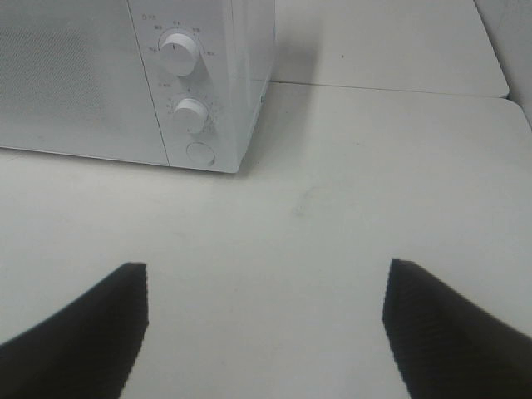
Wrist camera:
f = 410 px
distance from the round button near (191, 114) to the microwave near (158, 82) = 0.049 meters.
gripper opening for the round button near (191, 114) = 0.035 meters.
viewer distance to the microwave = 0.454 meters.
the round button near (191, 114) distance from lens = 0.455 meters.
